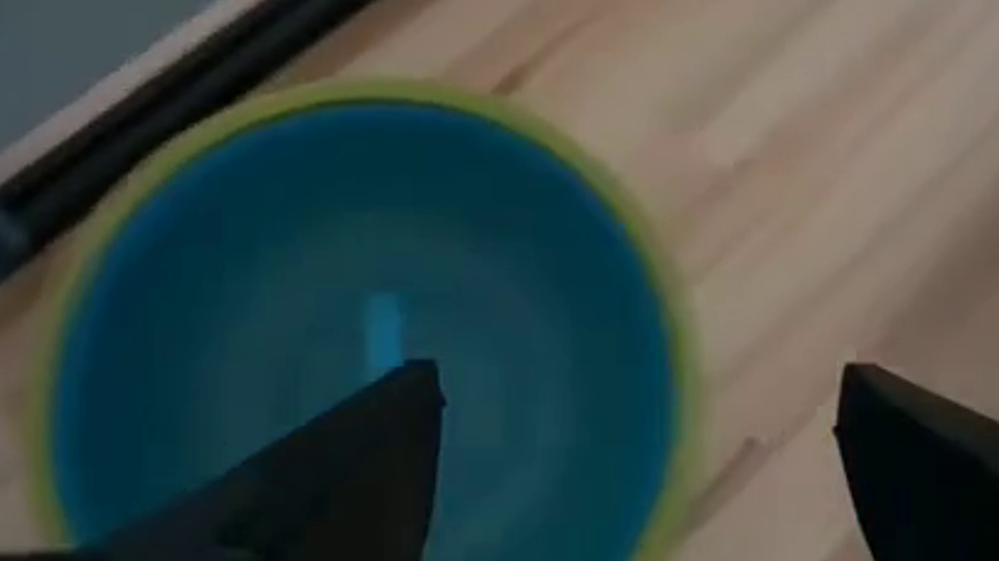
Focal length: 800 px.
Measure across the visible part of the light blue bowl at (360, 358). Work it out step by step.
Physical size ~ 17.7 cm
Edges: (106, 240), (653, 515)
Apparent size = sqrt((653 - 106)**2 + (515 - 240)**2) = 612 px
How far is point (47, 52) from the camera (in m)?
1.23
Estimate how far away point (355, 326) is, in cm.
29.4
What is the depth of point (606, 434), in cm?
26.8
